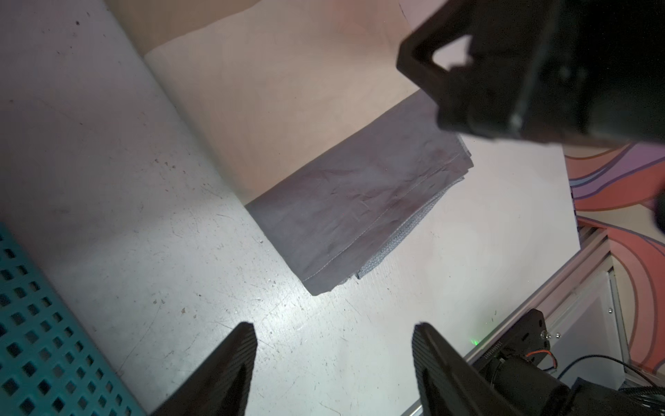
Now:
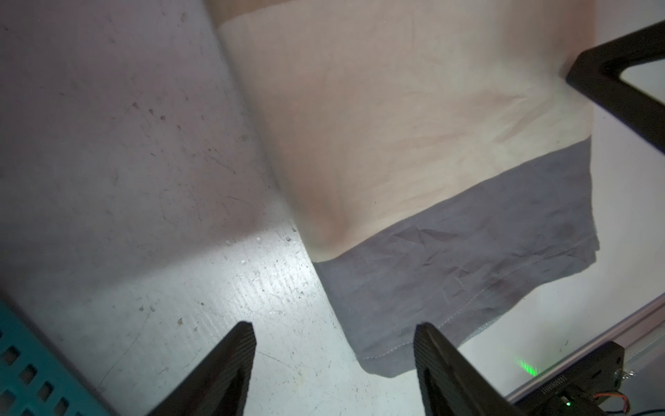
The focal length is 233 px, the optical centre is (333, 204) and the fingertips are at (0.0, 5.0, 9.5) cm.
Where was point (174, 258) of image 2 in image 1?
[179, 261]
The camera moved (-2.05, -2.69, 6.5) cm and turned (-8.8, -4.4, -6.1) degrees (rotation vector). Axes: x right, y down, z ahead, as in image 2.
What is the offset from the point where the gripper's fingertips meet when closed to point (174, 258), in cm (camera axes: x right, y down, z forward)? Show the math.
Match in image 1: (179, 261)
Lens distortion: small
Without the rotation = (179, 261) rotated by (8.8, 4.4, 6.1) degrees = (203, 208)
Parallax in y = 208 - 258 = -50 px
Pixels from centre = 208 - 204 = 4 px
Depth = (focal length · move down - pixels from centre · move ahead) / parallax = (233 · (-2.69) - 4 · 6.5) / (-50) = (-626.77 - 26) / (-50) = -652.77 / (-50) = 13.1 cm
Right of the camera = (x - centre x) · depth / focal length = (174 - 333) · 13.1 / 233 = -8.9 cm
Down from the camera = (y - centre y) · depth / focal length = (258 - 204) · 13.1 / 233 = 3.0 cm
Offset = (right, down, depth) - fingertips = (-8.9, 3.0, 13.1) - (0.0, 5.0, 9.5) = (-8.9, -2.0, 3.6) cm
Between the fingers? no
